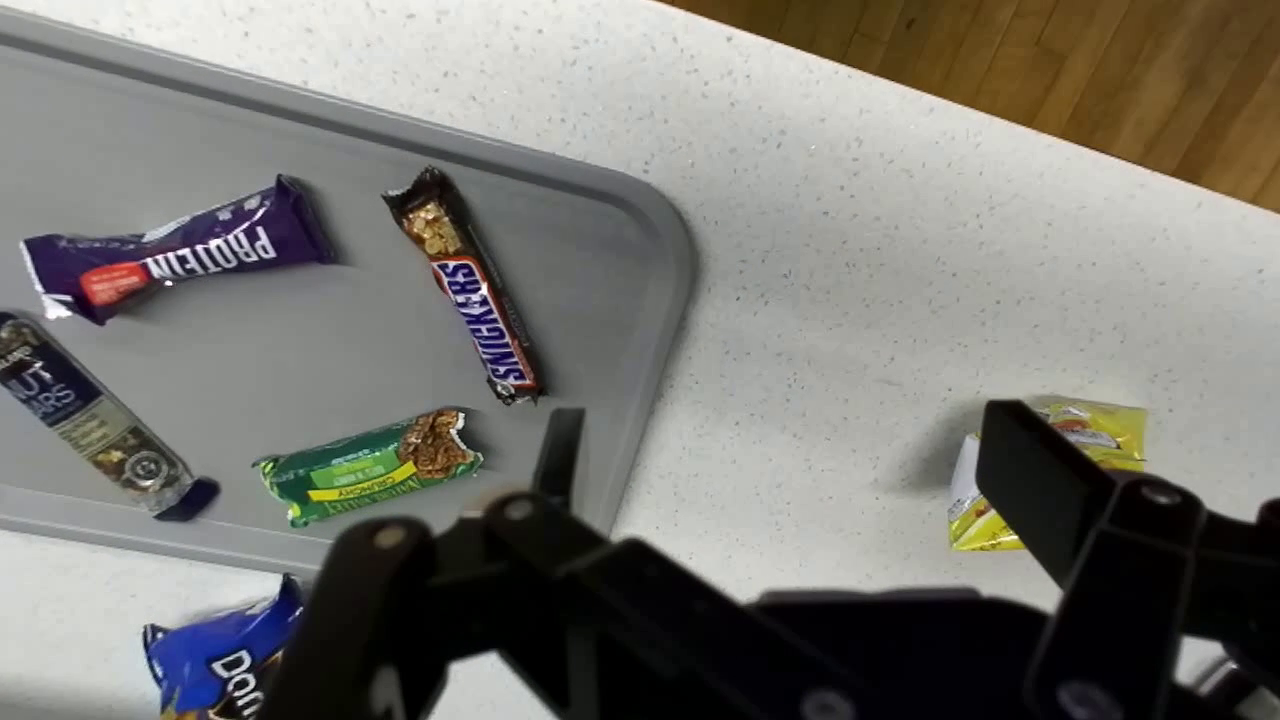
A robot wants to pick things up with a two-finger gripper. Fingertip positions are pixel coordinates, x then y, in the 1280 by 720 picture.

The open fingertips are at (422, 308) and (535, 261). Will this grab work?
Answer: Yes

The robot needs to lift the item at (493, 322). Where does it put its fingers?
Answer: [[443, 303], [520, 271]]

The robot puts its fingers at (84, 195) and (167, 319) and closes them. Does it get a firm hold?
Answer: Yes

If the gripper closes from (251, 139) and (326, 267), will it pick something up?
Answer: No

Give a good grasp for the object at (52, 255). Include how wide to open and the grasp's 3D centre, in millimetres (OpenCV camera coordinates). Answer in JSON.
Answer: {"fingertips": [[158, 202], [204, 288]], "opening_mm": 48, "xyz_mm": [-240, -54, 378]}

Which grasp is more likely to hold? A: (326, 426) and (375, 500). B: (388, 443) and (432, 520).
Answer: A

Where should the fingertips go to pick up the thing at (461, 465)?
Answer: [[339, 408], [410, 504]]

